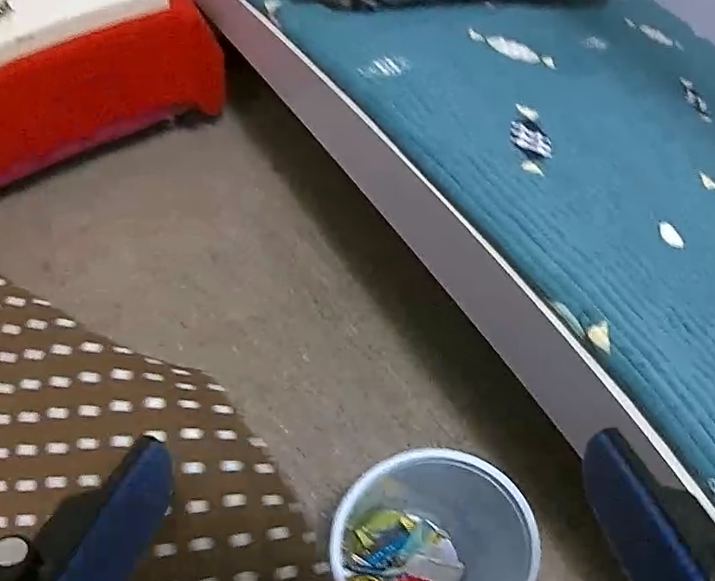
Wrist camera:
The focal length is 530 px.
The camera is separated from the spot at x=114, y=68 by 101.8 cm.
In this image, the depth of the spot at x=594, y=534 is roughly 81.7 cm.
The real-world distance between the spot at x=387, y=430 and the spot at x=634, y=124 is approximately 70.1 cm.
